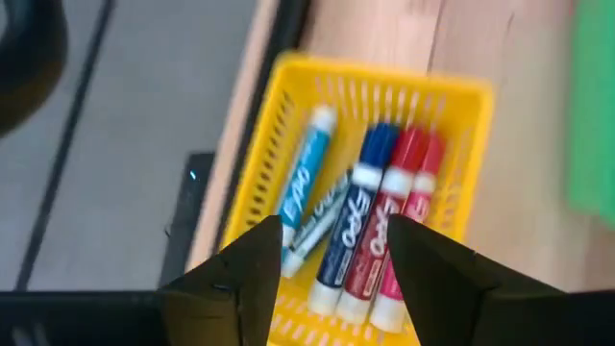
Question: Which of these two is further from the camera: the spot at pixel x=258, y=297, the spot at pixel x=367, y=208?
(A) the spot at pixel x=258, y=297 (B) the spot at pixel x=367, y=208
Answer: B

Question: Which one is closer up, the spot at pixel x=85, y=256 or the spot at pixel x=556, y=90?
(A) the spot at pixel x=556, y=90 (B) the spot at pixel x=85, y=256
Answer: A

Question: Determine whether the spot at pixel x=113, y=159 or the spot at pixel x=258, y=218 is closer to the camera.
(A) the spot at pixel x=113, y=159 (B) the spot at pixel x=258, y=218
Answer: B

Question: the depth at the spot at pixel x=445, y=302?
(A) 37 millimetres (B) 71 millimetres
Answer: B

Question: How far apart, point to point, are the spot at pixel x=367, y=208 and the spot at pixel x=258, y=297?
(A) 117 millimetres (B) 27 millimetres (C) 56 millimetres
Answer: A

